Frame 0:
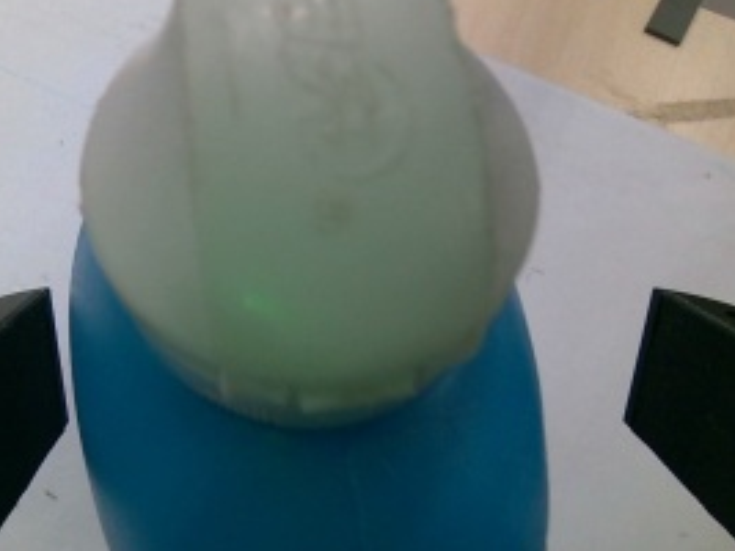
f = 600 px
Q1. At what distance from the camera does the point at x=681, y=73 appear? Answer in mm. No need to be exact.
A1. It's roughly 354mm from the lens.

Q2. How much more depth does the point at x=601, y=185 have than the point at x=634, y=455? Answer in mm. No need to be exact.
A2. It's 52mm farther away.

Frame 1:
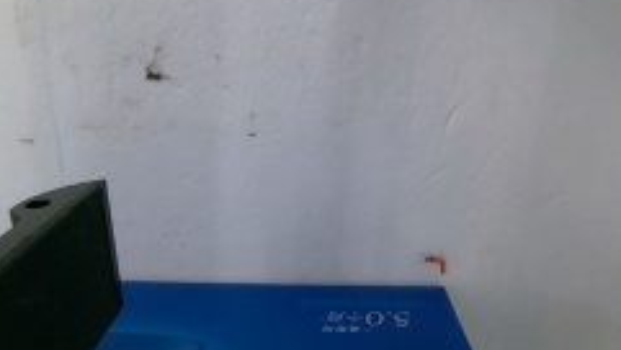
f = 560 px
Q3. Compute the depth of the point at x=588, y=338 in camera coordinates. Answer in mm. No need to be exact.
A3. I'd estimate 243mm.

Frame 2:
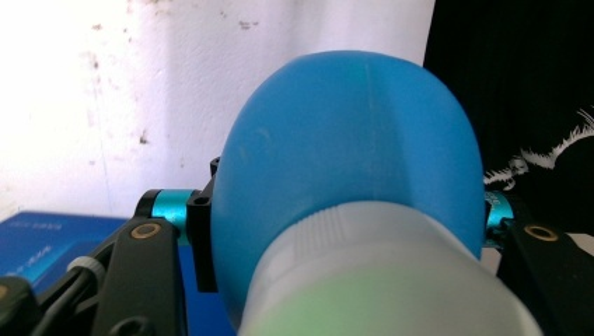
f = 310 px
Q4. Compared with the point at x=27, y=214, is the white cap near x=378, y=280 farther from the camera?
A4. no

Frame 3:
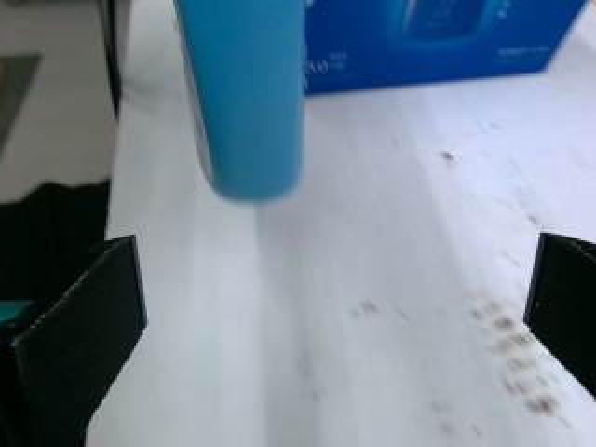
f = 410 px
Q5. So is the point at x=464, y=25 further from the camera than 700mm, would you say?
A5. no

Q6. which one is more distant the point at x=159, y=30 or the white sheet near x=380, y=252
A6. That's the point at x=159, y=30.

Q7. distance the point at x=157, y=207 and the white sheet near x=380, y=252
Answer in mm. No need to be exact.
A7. About 161mm.

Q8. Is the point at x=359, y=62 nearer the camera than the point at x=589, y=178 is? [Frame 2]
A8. yes

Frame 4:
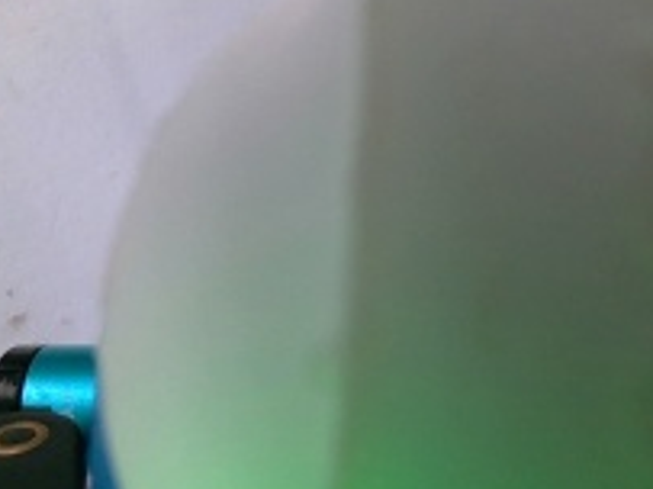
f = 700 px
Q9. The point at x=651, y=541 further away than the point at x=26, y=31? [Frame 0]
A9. no

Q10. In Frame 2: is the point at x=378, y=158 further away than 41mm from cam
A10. yes

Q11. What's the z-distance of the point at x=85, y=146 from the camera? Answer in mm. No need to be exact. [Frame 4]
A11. 239mm from the camera.

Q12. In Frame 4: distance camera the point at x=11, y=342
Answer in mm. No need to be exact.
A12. The point at x=11, y=342 sits about 215mm away.

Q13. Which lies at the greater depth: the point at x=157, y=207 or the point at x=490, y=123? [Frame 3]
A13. The point at x=490, y=123, it's more distant.

